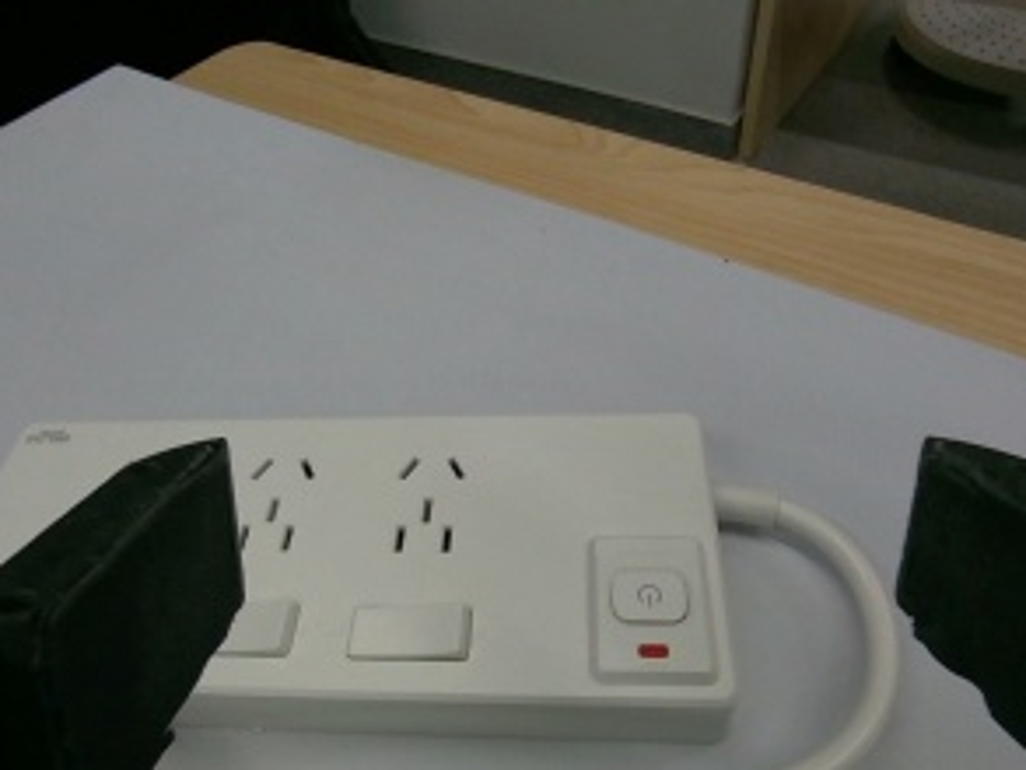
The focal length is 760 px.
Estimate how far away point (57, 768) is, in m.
0.06
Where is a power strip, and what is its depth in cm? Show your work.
Location: (481, 554)
Opposite edges: (316, 421), (316, 726)
Size in pixels = 726 - 421 = 305 px
Actual size ≈ 8.7 cm
Distance = focal length * actual size / size in pixels = 760 * 8.7 / 305 = 21.7 cm
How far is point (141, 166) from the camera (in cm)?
39.2
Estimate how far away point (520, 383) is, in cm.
26.8
